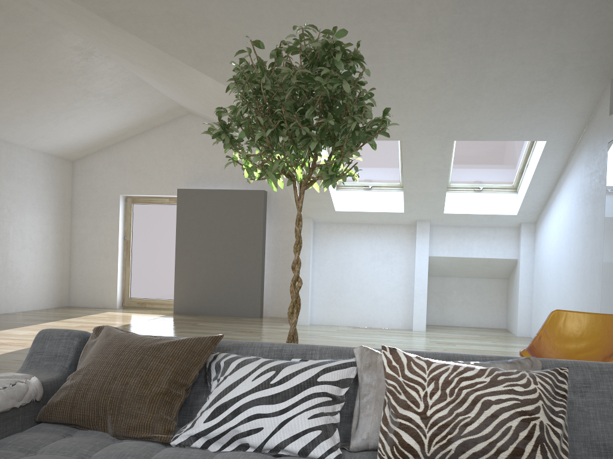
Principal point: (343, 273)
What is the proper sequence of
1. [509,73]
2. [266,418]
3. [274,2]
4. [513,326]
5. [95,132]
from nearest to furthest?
1. [266,418]
2. [274,2]
3. [509,73]
4. [513,326]
5. [95,132]

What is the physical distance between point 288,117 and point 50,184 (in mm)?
8915

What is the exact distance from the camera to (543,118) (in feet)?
18.7

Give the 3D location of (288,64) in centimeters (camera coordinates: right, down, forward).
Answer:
(-22, -85, 216)

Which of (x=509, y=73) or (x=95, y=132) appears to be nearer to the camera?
(x=509, y=73)

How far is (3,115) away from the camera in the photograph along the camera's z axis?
773 centimetres

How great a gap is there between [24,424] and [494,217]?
7.09 metres

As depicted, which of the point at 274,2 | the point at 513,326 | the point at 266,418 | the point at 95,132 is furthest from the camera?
the point at 95,132

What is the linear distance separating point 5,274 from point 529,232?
27.2 feet

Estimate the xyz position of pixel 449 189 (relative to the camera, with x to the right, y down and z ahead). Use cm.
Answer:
(159, -126, 790)

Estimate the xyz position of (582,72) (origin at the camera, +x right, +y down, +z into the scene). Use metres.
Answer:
(2.26, -1.90, 5.02)

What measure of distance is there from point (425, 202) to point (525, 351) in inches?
177

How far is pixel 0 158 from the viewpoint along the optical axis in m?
8.38

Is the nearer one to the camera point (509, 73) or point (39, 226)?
point (509, 73)

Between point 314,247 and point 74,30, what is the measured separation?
434 centimetres

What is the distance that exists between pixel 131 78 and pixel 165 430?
7.58 meters

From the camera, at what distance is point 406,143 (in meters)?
6.33

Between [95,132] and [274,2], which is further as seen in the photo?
[95,132]

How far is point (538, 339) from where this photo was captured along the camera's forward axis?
3737 millimetres

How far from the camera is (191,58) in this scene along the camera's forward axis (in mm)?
5297

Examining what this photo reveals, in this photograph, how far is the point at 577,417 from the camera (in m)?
1.72

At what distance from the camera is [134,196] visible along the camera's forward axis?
33.2 ft

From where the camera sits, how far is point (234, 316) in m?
9.36
